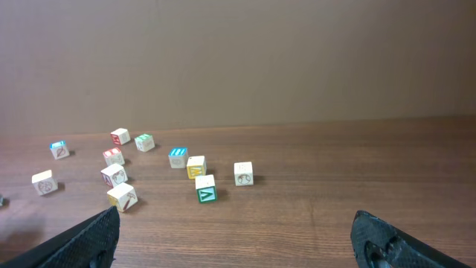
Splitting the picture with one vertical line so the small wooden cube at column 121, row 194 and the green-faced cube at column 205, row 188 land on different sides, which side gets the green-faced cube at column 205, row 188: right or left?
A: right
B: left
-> A
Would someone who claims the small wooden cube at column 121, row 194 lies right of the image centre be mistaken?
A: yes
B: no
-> A
